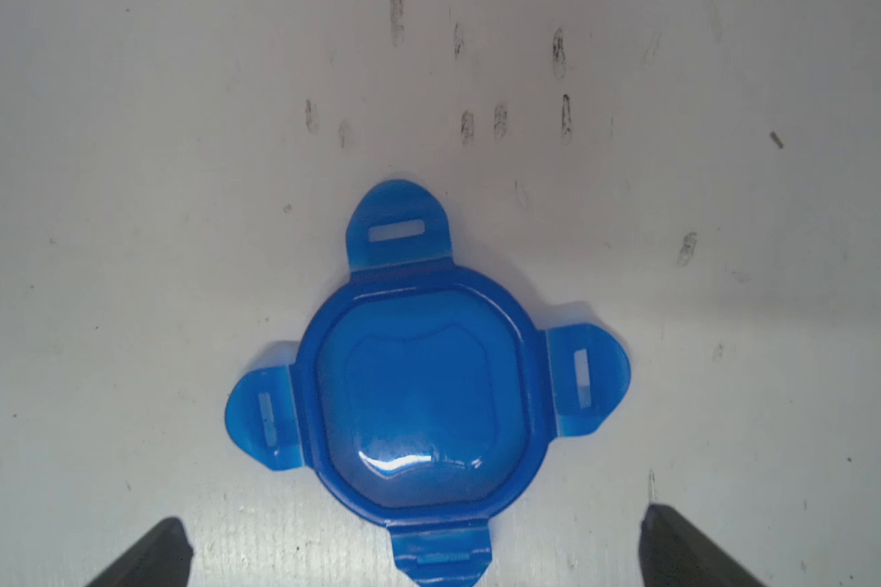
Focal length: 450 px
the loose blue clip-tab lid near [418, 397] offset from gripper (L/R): right: 0.9 cm
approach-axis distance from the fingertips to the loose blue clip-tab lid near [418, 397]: 5.2 cm
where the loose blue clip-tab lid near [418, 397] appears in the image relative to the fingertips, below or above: above
